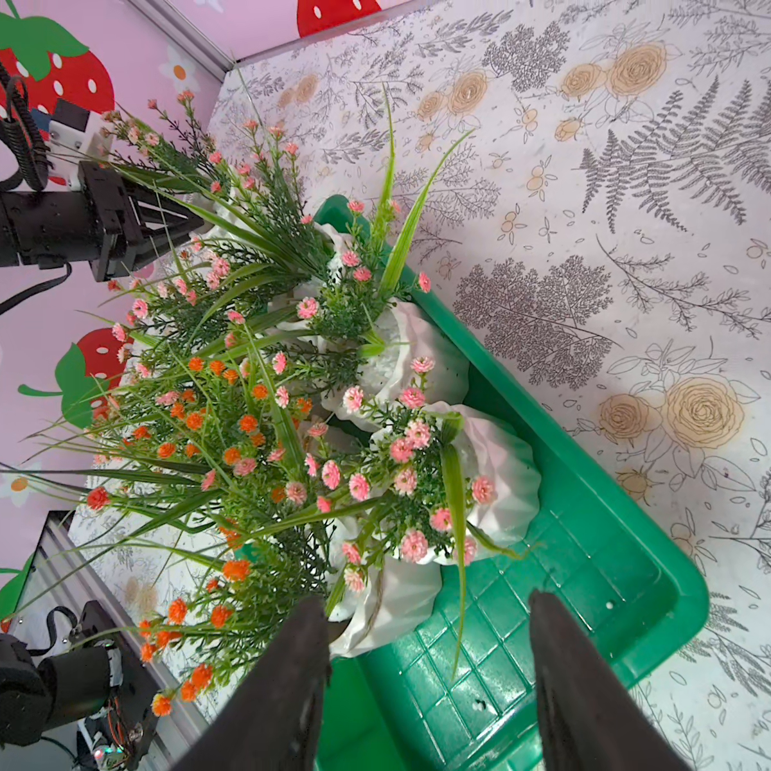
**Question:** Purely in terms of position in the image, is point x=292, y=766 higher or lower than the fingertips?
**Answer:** lower

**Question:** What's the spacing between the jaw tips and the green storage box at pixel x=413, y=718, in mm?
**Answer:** 263

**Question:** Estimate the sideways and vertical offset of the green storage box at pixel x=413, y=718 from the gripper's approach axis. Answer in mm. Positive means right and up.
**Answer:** (-9, -240)

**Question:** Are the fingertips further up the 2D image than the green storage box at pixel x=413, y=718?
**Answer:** yes

